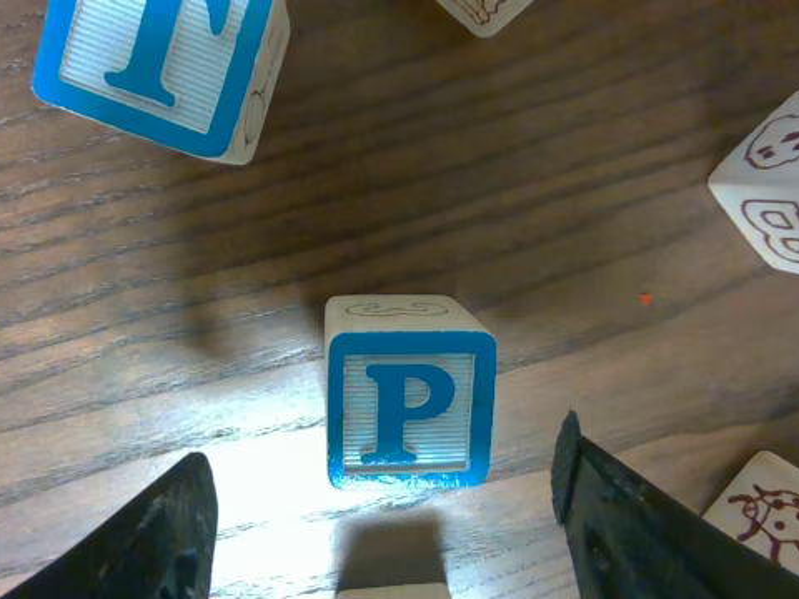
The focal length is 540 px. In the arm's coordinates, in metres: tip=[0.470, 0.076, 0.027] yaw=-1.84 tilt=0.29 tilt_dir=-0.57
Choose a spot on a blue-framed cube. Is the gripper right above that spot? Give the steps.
Blue-framed cube: at (158, 67)
Where the gripper would land: (372, 490)
Error right in the picture ≈ -0.033 m
Error up in the picture ≈ 0.070 m
Picture right, in the arm's axes = (cos(yaw), sin(yaw)) = (cos(-1.84), sin(-1.84)) = (-0.266, -0.964)
Picture up, in the arm's axes = (-sin(yaw), cos(yaw)) = (0.964, -0.266)
Move = error right * picture right + error up * picture up = -0.033 * (-0.266, -0.964) + 0.070 * (0.964, -0.266) = (0.076, 0.013) m
Goal = tip + move = (0.470, 0.076) + (0.076, 0.013) = (0.546, 0.089) m
Distance to move = sqrt(0.076^2 + 0.013^2) = 0.077 m
Lined up (within 0.02 m)? 0.077 >= 0.02, so no
